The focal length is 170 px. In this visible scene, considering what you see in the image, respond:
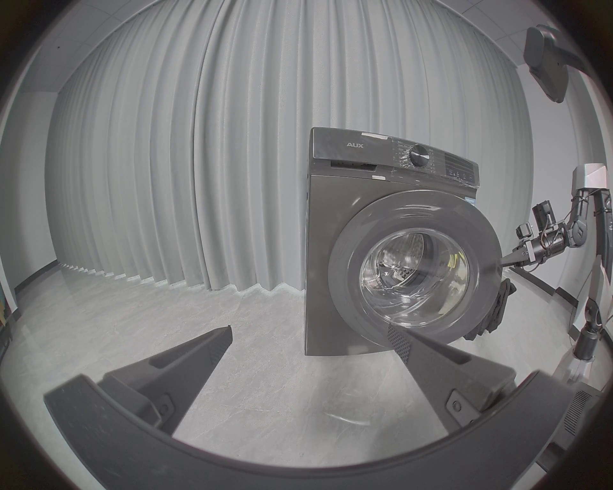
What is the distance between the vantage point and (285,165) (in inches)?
34.65

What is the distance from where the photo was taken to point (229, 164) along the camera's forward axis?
2.732 feet

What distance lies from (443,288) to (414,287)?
0.140 metres

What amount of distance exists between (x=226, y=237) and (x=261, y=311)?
1.663 ft

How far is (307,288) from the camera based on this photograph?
520 mm

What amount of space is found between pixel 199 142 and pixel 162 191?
0.420 m

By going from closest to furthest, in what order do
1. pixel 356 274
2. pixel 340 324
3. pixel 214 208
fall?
pixel 356 274
pixel 340 324
pixel 214 208

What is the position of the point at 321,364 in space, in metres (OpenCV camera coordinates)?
(0.067, 0.516, 0.621)

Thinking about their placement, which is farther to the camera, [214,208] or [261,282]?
[261,282]

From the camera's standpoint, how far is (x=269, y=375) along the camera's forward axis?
560 mm

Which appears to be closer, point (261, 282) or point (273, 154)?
point (273, 154)

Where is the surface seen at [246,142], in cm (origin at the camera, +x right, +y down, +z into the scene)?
(-34.2, -59.3, 84.0)

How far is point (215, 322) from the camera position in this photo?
0.806 m

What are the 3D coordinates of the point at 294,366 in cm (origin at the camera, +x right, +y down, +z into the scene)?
(-4.7, 51.7, 61.0)

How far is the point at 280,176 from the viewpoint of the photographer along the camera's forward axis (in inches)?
35.77

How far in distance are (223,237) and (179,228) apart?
30.7cm

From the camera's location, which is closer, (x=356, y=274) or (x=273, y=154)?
(x=356, y=274)

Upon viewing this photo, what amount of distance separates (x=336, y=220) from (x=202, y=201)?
2.741 feet

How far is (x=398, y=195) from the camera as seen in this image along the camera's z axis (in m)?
0.411

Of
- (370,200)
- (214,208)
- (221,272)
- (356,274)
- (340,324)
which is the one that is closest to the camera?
(370,200)

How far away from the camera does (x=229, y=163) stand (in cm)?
83.4

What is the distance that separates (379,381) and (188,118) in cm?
163.1

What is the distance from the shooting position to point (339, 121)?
2.543 ft
